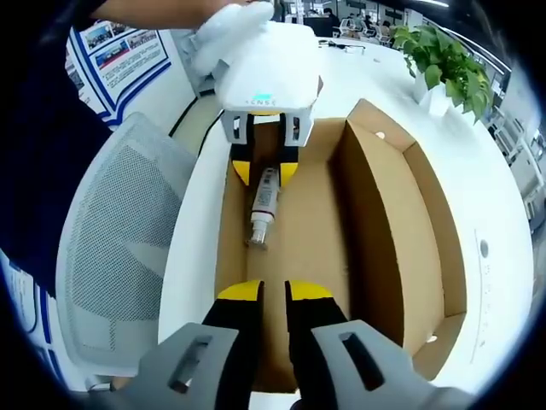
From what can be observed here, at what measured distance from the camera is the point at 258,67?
7.8 cm

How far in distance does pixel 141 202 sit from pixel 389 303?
0.373 metres

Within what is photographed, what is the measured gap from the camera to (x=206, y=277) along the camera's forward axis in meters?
0.219

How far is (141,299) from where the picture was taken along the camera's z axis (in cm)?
19.8

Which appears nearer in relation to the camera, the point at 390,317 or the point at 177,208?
the point at 390,317

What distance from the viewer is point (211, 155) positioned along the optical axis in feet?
1.094

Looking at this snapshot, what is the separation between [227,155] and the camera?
32.5 centimetres

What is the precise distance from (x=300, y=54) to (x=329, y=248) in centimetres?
20.8

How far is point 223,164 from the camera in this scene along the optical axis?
0.315 metres

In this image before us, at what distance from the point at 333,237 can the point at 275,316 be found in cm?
12.4

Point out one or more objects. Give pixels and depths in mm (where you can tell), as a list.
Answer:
- open cardboard shoe box (384, 222): 145 mm
- small clear bottle (263, 205)
- white mesh chair (120, 248)
- white table (504, 213)
- green plant (444, 64)

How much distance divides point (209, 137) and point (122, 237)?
0.890 feet

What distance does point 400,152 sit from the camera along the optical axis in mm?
254

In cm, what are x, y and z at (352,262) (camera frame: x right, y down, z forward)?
(10.0, 7.7, 20.2)

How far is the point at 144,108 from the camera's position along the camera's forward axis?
46.66 inches

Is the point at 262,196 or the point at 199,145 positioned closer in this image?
the point at 262,196

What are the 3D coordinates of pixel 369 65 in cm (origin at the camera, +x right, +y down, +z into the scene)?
(43.7, -61.8, 54.9)

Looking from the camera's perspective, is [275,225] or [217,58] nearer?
[217,58]
